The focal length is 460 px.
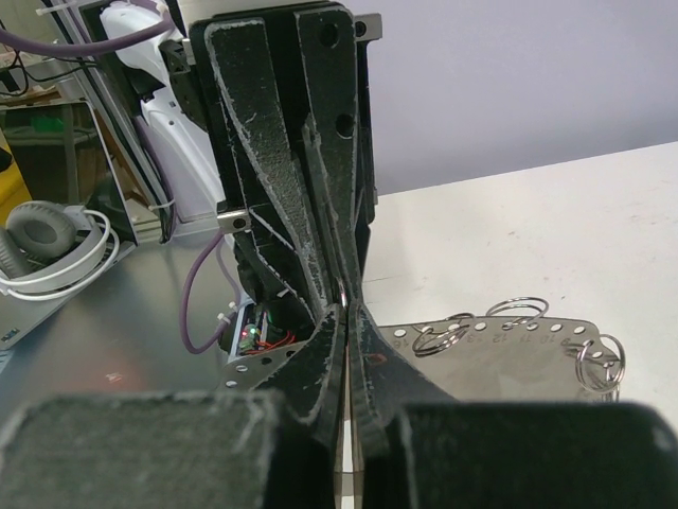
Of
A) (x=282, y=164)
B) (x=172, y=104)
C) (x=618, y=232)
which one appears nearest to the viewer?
(x=282, y=164)

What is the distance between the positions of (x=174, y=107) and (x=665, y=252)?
592 mm

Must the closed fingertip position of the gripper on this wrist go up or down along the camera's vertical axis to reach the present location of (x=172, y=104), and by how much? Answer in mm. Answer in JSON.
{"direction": "up", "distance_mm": 182}

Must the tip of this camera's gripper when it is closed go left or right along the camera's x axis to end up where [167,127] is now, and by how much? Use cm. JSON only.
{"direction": "left", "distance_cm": 18.9}

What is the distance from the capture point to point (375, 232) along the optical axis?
0.685 metres

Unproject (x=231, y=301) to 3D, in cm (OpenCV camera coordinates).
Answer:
(-14.9, 6.6, 63.8)

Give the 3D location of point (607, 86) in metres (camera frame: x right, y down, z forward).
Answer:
(0.423, -0.264, 0.703)

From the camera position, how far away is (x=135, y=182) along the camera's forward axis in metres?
0.780

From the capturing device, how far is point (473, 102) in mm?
723

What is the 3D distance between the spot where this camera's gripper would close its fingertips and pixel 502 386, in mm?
338

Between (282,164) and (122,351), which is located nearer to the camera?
(282,164)

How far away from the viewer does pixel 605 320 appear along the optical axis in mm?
478

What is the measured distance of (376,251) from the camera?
0.652 m

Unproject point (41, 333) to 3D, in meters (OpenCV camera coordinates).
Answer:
(-0.432, 0.115, 0.672)

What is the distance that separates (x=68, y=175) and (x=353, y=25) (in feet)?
2.712

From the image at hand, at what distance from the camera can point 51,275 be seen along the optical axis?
671 millimetres

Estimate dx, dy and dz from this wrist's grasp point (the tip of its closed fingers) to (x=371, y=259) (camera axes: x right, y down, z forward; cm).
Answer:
(4.2, -1.2, 49.1)

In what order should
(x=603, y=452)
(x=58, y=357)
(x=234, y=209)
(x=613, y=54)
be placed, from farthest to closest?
(x=613, y=54) → (x=58, y=357) → (x=234, y=209) → (x=603, y=452)

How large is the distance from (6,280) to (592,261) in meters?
0.813

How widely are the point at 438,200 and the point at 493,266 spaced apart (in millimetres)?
176

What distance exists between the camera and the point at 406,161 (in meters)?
0.790

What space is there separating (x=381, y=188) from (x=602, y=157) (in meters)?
0.361

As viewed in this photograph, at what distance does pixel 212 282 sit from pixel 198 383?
7.23 inches

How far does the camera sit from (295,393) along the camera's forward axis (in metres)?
0.078

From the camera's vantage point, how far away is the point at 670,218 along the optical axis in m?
0.575

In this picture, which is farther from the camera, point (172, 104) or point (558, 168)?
point (558, 168)
